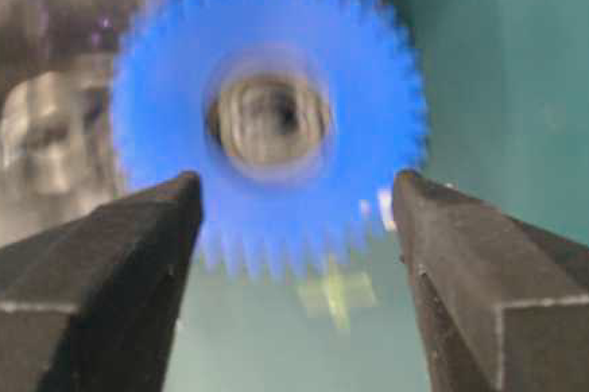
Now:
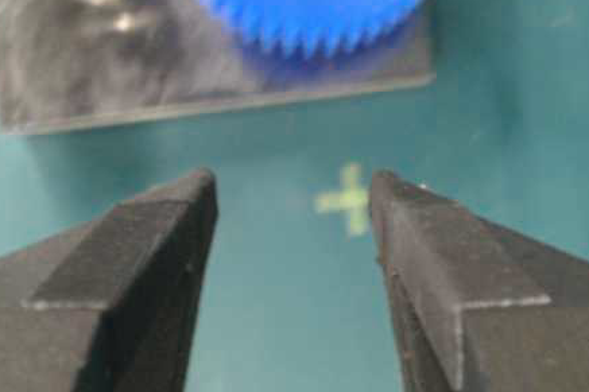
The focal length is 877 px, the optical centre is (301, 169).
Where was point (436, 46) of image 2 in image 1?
hidden
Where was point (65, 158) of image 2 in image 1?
hidden
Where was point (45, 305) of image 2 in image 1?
on the gripper
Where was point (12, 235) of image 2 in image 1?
hidden
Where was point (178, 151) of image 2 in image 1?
hidden
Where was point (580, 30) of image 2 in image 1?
[547, 126]
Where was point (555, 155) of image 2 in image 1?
hidden
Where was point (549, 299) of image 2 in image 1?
on the gripper
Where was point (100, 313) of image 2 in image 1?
on the gripper
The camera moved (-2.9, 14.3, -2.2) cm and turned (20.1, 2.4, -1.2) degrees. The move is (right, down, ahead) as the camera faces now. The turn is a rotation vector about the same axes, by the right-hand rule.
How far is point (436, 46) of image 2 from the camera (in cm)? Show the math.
Match in image 1: hidden, so can't triangulate
Depth ≈ 31.6 cm
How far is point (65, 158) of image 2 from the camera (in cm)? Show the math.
Match in image 1: hidden, so can't triangulate
Depth ≈ 31.0 cm
